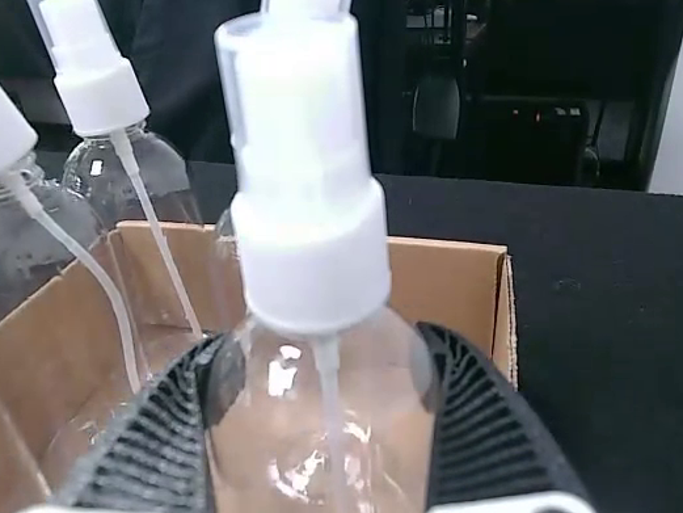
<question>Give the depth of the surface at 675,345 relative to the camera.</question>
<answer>Roughly 8.7in.</answer>
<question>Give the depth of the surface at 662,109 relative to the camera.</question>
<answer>Roughly 61.3in.</answer>
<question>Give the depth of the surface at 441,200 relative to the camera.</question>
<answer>Roughly 12.6in.</answer>
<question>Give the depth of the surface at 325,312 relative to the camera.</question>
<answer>Roughly 3.8in.</answer>
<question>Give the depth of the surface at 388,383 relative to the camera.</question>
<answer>Roughly 4.2in.</answer>
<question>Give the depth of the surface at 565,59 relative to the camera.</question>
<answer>Roughly 62.3in.</answer>
